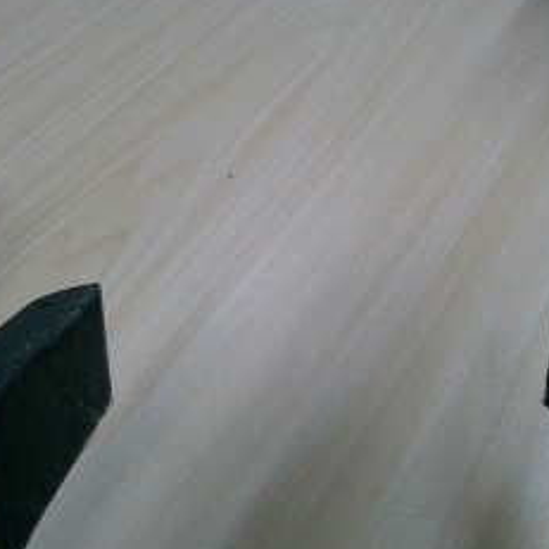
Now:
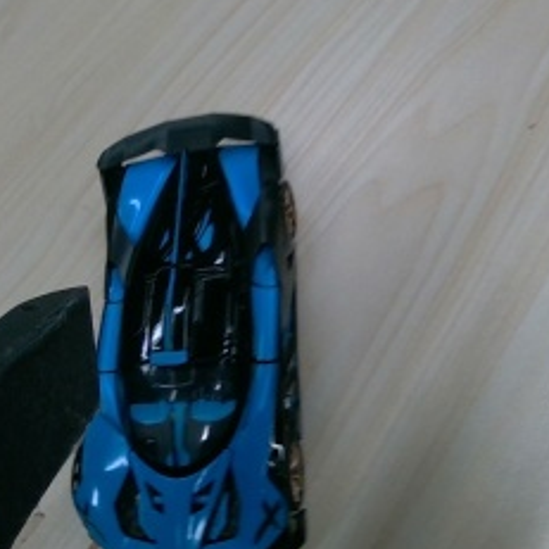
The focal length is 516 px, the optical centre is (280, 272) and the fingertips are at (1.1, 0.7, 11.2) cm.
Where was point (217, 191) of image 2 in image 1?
out of view
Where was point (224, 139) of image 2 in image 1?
out of view
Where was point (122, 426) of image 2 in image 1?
out of view
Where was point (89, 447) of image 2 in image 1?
out of view
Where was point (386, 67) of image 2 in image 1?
[114, 124]
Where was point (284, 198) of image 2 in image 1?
out of view
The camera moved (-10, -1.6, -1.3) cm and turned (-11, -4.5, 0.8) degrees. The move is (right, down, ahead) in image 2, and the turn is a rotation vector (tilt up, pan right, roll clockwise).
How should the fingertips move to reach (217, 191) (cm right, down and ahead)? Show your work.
In image 1: out of view, so can't triangulate
Estimated depth ≈ 17.6 cm
Right of the camera = (x − centre x) × depth / focal length = (217 − 280) × 17.6 / 516 = -2.1 cm
Down from the camera = (y − centre y) × depth / focal length = (191 − 272) × 17.6 / 516 = -2.8 cm
From the fingertips = (right, down, depth) − fingertips = (-2.1, -2.8, 17.6) − (1.1, 0.7, 11.2) = (-3.2, -3.5, 6.4) cm
Would the fingertips close on that exact spot? no
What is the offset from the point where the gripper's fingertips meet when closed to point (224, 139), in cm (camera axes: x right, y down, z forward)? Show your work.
In image 1: out of view, so can't triangulate
Estimated depth ≈ 18.3 cm
Right of the camera = (x − centre x) × depth / focal length = (224 − 280) × 18.3 / 516 = -2.0 cm
Down from the camera = (y − centre y) × depth / focal length = (139 − 272) × 18.3 / 516 = -4.7 cm
From the fingertips = (right, down, depth) − fingertips = (-2.0, -4.7, 18.3) − (1.1, 0.7, 11.2) = (-3.1, -5.4, 7.1) cm
Would the fingertips close on that exact spot? no
